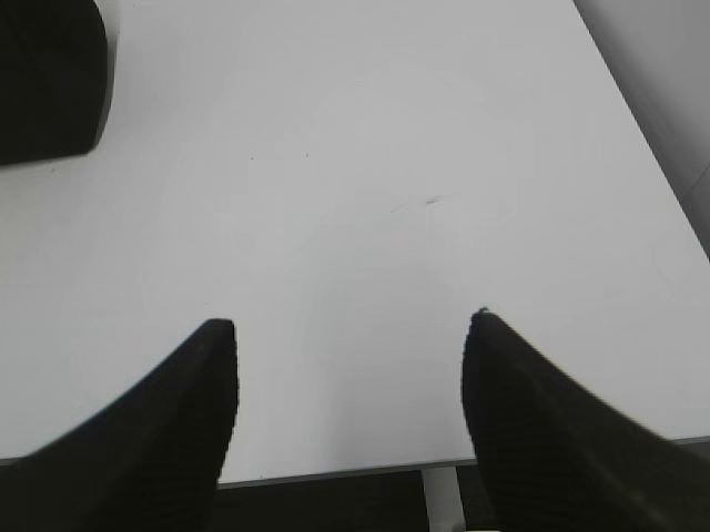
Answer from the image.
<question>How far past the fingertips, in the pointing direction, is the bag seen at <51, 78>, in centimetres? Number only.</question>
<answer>23.9</answer>
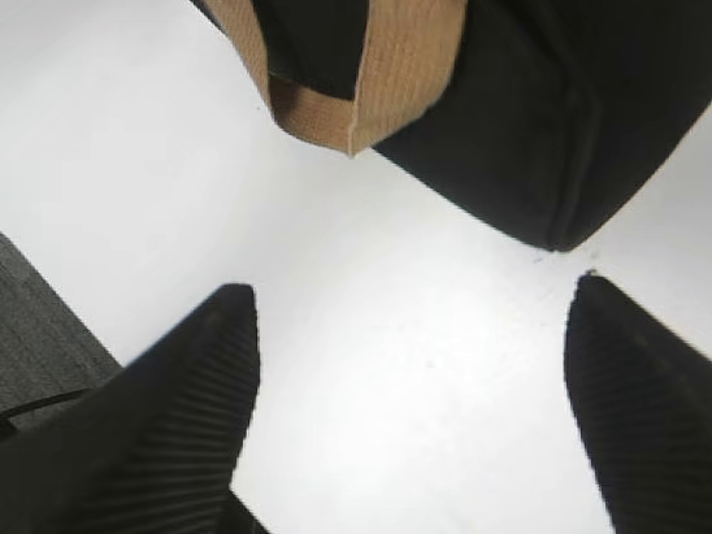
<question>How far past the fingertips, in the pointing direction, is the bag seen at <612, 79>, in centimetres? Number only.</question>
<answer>17.1</answer>
